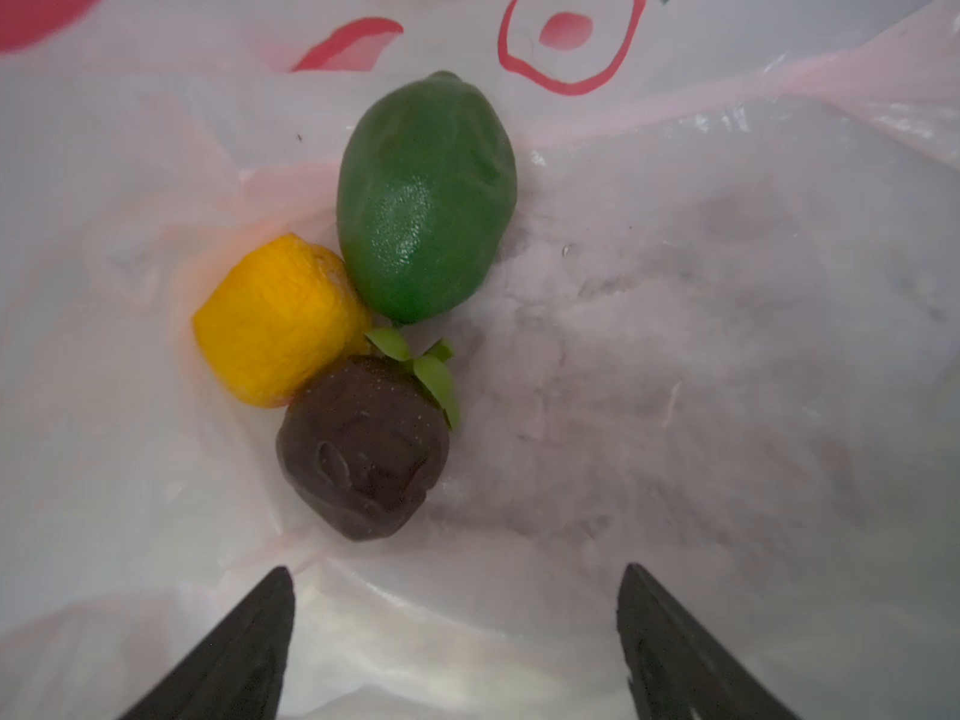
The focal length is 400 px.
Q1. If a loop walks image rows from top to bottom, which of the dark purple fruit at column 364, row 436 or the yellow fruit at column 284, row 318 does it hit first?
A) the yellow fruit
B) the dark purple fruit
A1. A

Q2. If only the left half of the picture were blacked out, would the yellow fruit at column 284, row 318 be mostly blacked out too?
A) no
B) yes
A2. B

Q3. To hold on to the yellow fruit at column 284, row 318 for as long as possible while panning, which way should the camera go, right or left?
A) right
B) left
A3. B

